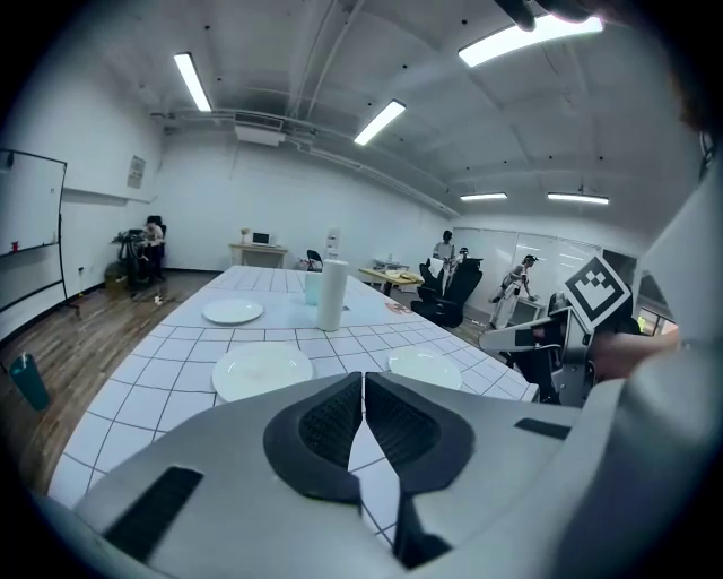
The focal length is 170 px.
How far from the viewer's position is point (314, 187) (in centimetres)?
342.3

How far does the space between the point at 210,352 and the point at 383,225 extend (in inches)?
181.22

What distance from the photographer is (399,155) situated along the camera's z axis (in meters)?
3.76

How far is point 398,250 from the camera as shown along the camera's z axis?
15.696ft

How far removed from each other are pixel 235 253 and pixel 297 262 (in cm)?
135.0

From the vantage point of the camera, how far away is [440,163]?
373.3 centimetres

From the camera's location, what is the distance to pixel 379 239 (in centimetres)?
443.3

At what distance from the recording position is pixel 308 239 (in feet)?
12.06

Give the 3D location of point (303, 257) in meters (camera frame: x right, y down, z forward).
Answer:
(-1.339, -0.694, 3.725)

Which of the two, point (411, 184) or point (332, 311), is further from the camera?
point (411, 184)

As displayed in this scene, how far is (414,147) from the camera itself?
3.37 m

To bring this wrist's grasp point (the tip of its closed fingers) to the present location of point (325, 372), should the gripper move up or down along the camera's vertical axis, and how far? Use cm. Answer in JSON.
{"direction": "down", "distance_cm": 9.2}

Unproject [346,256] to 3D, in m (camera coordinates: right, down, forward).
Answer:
(-0.397, -0.783, 4.157)

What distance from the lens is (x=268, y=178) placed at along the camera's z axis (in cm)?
296.4

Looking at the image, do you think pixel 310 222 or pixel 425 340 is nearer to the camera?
pixel 425 340

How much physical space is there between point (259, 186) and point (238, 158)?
783mm

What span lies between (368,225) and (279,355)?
14.141ft

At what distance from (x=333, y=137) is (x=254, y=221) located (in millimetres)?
2464

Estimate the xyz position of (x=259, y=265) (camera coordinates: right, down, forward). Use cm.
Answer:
(-221.2, -48.6, 332.7)

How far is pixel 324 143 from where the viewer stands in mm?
3053

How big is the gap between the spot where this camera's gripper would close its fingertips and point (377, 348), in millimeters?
281

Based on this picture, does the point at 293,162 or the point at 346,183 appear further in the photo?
the point at 346,183

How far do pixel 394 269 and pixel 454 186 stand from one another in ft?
10.91

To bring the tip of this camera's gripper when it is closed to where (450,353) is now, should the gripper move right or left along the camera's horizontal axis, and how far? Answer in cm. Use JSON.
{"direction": "right", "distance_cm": 22.1}

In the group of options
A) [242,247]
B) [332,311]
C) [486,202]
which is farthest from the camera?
[486,202]

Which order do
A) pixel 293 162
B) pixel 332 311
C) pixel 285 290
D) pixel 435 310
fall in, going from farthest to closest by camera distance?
1. pixel 293 162
2. pixel 435 310
3. pixel 285 290
4. pixel 332 311

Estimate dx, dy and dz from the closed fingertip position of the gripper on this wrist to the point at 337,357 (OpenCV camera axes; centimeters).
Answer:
(-5.7, 8.4, 20.8)
